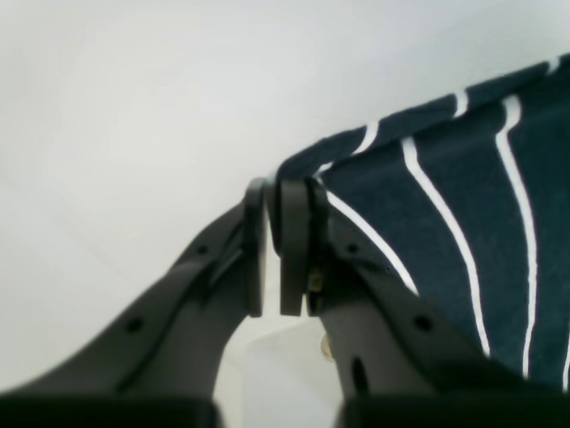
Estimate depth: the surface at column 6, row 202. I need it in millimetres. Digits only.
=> 492
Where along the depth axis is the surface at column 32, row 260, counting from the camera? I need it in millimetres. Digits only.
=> 502
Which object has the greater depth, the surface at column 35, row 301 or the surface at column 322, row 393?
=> surface at column 322, row 393
